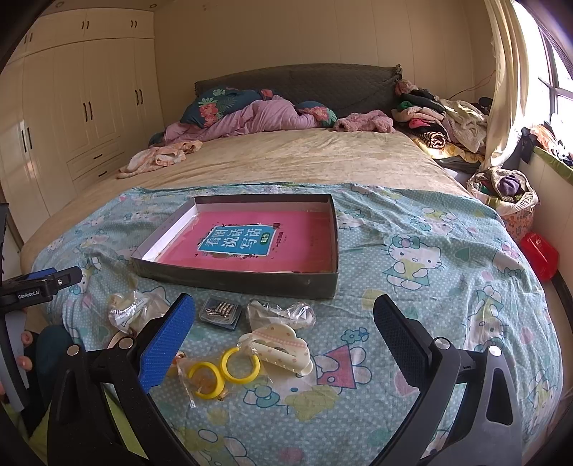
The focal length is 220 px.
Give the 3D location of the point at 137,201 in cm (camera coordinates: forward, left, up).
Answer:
(58.2, 46.9, 10.8)

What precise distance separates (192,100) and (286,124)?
65.42 inches

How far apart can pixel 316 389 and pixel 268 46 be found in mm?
2638

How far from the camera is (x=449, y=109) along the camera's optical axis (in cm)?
117.3

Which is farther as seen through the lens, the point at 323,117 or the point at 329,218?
the point at 323,117

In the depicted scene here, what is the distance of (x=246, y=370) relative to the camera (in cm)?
18.8

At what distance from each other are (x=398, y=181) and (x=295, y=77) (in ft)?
5.850

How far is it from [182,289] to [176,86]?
2.978 meters

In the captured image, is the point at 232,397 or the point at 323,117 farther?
the point at 323,117

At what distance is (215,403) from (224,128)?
1.644m

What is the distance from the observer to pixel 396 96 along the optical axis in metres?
1.528

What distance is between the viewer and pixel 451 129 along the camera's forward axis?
3.718 feet

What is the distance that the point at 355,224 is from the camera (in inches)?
15.08

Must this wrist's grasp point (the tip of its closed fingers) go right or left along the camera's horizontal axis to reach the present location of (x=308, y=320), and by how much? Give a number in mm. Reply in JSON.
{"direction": "right", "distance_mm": 24}

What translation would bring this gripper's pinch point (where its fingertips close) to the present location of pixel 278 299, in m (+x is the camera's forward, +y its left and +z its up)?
(0.135, 0.009, -0.043)

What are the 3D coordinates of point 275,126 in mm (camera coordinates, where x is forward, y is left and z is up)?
(1433, 67, 777)

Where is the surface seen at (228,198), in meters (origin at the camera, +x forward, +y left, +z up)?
(0.460, 0.121, 0.079)

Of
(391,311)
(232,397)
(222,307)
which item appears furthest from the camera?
(222,307)

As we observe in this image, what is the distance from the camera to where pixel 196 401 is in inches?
6.29

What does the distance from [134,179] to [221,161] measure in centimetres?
47.7

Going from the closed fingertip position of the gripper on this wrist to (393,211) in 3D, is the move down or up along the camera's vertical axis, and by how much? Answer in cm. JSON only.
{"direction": "up", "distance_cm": 8.5}

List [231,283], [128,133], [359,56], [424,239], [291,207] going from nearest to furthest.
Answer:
[231,283] < [424,239] < [291,207] < [359,56] < [128,133]

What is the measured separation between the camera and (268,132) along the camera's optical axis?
4.640 ft

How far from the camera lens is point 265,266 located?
1.002ft

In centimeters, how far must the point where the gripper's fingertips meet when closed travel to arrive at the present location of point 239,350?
10.8

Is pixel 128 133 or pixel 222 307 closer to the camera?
pixel 222 307

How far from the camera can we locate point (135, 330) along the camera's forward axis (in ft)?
0.726
